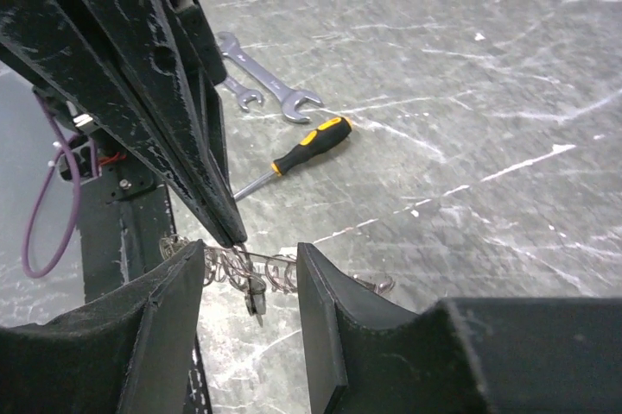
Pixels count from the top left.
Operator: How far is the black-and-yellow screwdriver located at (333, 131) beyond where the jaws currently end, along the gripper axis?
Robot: 25.5 cm
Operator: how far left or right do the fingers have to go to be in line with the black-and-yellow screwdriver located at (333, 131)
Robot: Right by 8.1 cm
